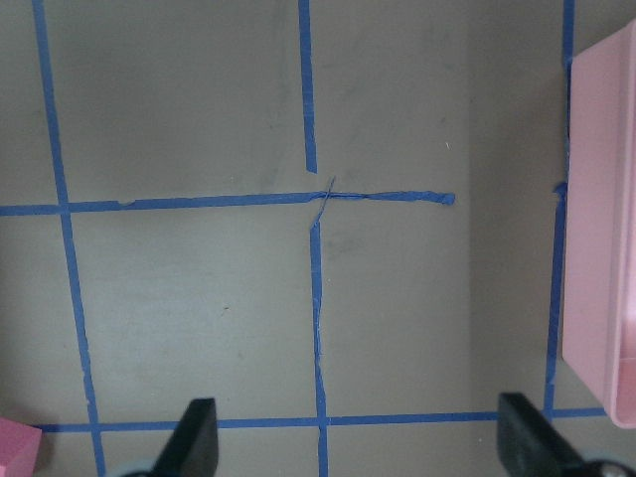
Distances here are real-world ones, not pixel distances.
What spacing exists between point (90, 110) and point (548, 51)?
423 mm

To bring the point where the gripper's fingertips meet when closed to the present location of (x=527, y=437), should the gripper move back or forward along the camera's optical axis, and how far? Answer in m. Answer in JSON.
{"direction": "back", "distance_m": 0.036}

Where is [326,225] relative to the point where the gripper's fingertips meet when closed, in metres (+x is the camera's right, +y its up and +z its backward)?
(-0.005, 0.072, -0.287)

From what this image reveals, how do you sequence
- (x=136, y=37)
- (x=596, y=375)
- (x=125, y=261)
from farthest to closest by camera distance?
(x=125, y=261) > (x=136, y=37) > (x=596, y=375)

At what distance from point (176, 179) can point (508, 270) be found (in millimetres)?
334

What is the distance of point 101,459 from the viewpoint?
1.647 ft

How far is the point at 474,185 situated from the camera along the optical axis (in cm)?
43.8

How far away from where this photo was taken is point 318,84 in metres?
0.423

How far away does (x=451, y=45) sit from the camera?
0.414 metres

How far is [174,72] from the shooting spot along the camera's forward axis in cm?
42.4

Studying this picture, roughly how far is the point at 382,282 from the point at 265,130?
7.28 inches

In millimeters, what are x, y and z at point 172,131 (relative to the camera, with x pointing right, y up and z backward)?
(-138, 102, -434)

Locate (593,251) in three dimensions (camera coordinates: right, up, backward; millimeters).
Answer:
(233, -10, -391)

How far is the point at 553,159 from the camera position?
0.431 meters

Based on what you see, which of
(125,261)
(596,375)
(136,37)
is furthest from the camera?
(125,261)

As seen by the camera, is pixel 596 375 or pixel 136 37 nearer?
pixel 596 375

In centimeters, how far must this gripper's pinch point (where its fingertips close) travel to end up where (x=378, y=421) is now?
35.6

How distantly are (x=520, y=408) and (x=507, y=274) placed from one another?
0.345 metres

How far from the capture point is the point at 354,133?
43.1 cm

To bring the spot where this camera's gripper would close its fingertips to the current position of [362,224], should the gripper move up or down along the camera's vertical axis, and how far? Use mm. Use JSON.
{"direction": "up", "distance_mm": 73}

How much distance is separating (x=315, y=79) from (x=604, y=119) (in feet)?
0.795

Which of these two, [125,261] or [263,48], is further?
[125,261]

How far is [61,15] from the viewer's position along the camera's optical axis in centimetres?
41.6

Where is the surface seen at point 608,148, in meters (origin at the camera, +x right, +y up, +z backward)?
(0.227, 0.072, -0.360)

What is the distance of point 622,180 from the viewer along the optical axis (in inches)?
13.43

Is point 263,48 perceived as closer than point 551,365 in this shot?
Yes

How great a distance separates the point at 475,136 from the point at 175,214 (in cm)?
29.5
